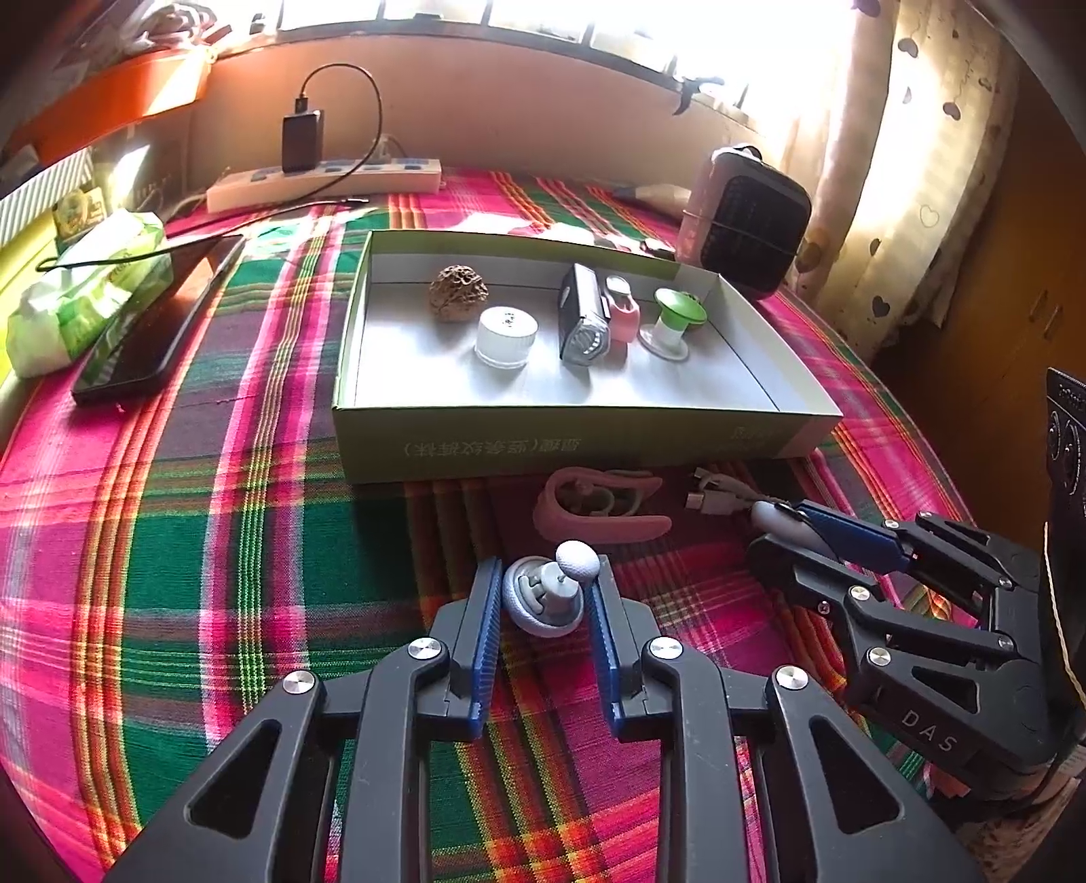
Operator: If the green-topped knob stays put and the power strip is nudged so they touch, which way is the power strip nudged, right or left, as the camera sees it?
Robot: right
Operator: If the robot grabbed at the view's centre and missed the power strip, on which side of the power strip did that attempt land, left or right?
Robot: right
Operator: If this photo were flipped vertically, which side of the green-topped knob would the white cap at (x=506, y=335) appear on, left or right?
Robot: left
